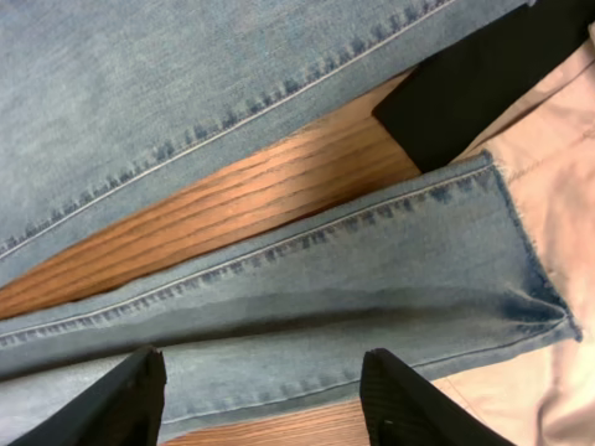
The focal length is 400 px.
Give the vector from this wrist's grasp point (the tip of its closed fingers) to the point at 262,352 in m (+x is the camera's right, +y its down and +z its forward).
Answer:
(-0.019, 0.064, 0.211)

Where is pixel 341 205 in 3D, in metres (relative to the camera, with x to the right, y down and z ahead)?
(0.029, -0.012, 0.277)

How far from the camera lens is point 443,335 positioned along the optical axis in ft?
0.926

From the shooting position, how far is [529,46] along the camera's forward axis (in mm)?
229

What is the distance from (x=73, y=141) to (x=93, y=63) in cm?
5.7

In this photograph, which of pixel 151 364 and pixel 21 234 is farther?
pixel 21 234

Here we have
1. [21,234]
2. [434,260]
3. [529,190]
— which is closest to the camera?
[529,190]

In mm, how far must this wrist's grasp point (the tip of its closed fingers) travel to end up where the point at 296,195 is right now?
192

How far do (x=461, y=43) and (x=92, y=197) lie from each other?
10.47 inches

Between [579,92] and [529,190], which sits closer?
[579,92]

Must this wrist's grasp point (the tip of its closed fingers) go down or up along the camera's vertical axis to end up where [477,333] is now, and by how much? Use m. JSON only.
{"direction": "down", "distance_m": 0.039}

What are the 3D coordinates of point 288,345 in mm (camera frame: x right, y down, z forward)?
(-8, 92, 303)

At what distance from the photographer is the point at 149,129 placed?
0.272 meters

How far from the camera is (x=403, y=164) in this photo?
0.267 m

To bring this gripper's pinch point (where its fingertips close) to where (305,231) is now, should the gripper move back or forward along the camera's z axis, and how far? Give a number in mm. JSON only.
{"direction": "forward", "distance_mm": 190}

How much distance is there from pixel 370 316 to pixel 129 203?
0.638 feet

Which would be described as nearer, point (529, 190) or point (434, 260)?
point (529, 190)

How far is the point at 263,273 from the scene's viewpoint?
296mm

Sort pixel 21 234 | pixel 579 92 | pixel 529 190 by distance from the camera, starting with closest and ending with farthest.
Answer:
pixel 579 92 < pixel 529 190 < pixel 21 234

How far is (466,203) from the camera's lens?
0.260 metres

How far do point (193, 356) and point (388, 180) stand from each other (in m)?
0.199

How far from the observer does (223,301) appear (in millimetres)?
305

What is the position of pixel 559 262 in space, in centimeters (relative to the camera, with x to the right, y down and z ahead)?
(15.8, 2.4, 25.7)

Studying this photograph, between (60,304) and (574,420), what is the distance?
0.390m

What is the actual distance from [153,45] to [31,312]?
0.246m

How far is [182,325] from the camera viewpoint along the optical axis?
0.315 meters

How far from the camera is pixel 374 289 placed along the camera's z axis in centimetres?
29.0
